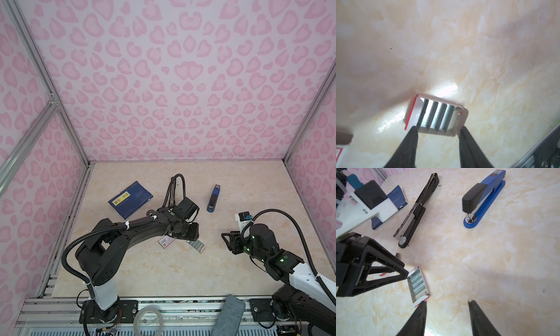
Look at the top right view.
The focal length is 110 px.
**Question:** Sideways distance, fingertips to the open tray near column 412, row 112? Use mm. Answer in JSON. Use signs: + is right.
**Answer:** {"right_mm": -29}

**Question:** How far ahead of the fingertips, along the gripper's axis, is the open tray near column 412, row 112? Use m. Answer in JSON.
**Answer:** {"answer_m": 0.032}

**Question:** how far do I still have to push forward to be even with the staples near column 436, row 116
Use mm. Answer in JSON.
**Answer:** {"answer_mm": 42}

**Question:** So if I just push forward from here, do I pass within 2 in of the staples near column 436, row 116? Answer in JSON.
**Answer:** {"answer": true}

